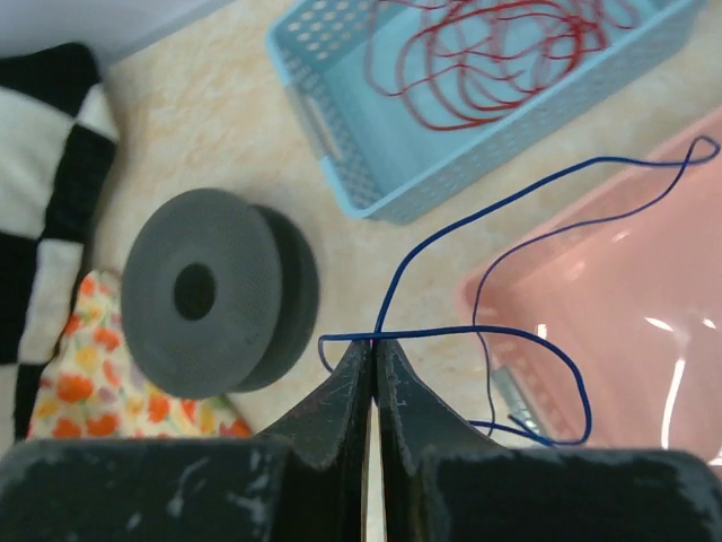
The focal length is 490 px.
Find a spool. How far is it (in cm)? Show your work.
Location: (221, 279)
Endpoints: (219, 190), (219, 393)
Size in the image = 393 - 190 = 203 px
True size ≈ 18.7 cm
Distance = focal length * true size / size in the image = 490 * 18.7 / 203 = 45.1 cm
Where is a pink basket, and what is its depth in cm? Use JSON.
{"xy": [696, 298], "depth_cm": 35.0}
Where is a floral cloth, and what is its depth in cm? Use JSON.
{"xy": [98, 400], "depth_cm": 56.3}
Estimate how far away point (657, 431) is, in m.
0.350
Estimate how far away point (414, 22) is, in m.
0.467
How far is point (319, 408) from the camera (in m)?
0.088
